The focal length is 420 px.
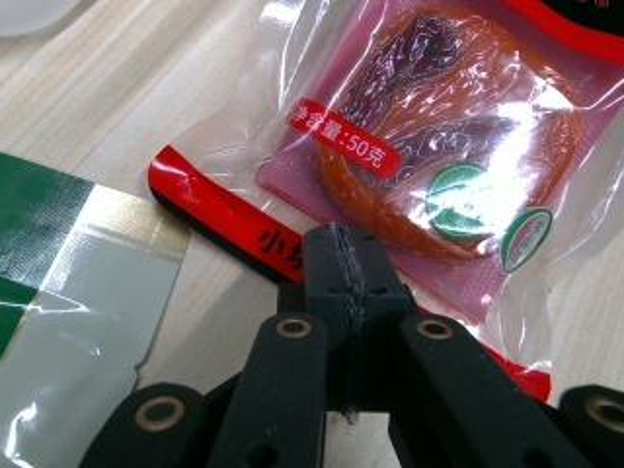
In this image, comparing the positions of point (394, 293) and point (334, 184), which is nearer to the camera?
point (394, 293)

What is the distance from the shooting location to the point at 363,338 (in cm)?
7.4

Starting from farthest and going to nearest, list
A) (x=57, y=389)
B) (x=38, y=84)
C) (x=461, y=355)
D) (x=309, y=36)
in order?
(x=309, y=36) > (x=38, y=84) > (x=57, y=389) > (x=461, y=355)

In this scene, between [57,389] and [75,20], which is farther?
[75,20]

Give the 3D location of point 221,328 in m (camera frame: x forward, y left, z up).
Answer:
(0.107, 0.023, -0.024)

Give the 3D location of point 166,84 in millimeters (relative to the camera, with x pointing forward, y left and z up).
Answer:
(123, 43, 44)

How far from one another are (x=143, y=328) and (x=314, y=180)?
57mm

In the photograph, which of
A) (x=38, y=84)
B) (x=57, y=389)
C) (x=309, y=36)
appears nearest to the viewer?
(x=57, y=389)

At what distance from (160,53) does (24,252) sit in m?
0.069

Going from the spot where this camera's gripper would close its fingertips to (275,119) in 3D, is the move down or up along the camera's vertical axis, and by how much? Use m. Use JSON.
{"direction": "up", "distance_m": 0.042}

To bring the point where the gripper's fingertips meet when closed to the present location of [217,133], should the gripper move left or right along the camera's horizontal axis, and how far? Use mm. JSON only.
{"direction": "left", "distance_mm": 34}

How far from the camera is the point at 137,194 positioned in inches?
4.44

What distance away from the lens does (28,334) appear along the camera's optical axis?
3.69 inches

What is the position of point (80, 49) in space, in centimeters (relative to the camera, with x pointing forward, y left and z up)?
(12.1, 6.8, 5.4)

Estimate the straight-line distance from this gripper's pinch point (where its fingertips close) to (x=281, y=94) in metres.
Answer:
0.055

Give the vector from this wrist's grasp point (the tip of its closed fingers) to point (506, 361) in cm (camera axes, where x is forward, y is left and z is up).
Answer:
(0.4, -4.7, -2.8)

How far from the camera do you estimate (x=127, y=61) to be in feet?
0.404

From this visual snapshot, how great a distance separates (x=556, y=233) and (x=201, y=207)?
10.6 centimetres

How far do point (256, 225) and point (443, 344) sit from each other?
0.202ft

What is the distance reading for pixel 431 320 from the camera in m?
0.070

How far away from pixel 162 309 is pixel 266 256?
29mm

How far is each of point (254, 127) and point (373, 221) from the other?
0.151ft

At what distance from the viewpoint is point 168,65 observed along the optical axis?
0.411 ft

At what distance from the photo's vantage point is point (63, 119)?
115mm

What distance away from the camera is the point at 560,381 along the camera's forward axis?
119mm

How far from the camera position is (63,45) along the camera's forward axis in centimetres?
12.1

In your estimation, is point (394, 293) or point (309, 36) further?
point (309, 36)
